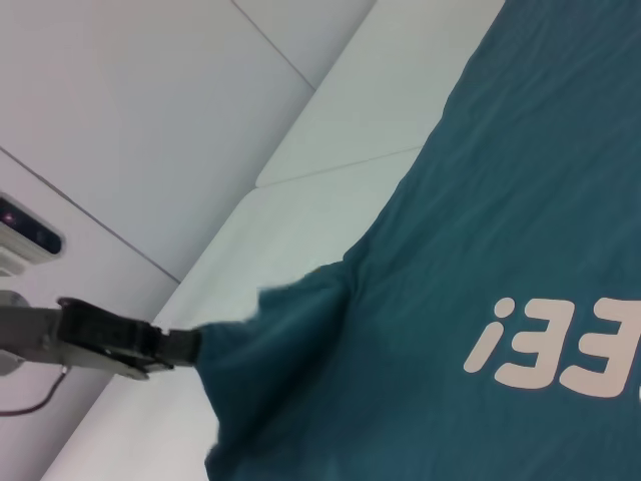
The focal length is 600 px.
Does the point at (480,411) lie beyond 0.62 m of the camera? No.
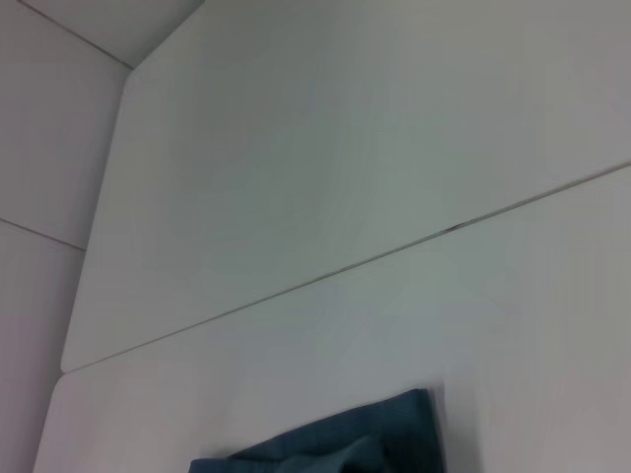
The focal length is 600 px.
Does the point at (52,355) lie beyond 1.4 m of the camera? No.
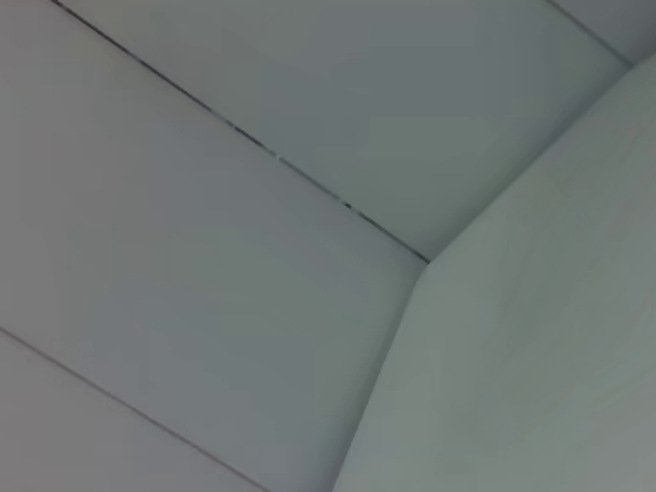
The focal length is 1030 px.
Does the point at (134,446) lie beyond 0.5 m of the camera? Yes.
